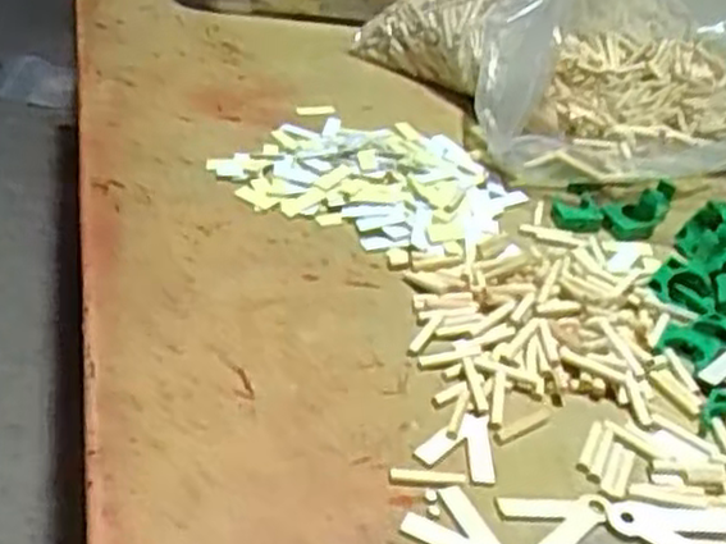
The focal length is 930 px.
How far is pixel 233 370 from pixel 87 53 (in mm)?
351

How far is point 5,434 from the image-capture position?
1227 millimetres

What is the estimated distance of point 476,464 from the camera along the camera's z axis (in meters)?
0.39

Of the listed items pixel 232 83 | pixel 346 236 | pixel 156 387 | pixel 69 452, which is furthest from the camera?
pixel 69 452

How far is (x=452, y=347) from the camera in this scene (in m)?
0.45

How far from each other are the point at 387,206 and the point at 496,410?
0.16 meters

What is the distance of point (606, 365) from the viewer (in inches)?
17.39

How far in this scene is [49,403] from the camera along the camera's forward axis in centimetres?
126.5

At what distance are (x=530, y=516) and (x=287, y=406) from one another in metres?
0.11

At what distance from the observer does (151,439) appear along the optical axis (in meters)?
0.38

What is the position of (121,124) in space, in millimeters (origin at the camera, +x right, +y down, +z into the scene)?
(-157, -95, 583)

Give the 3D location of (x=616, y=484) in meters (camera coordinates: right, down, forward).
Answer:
(0.100, 0.085, 0.395)

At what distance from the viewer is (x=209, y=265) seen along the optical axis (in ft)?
1.58

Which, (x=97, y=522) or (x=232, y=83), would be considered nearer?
(x=97, y=522)

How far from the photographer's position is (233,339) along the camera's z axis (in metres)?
0.44

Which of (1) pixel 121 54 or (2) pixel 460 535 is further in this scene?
(1) pixel 121 54

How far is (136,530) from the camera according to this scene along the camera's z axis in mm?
339

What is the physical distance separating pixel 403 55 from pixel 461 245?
0.740 feet

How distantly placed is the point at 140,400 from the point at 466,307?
0.548 ft

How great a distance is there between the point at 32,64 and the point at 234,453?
1.76 meters

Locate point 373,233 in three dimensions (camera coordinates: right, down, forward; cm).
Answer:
(0.5, -2.2, 52.0)

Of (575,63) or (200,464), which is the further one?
(575,63)

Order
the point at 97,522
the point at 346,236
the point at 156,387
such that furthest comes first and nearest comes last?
1. the point at 346,236
2. the point at 156,387
3. the point at 97,522
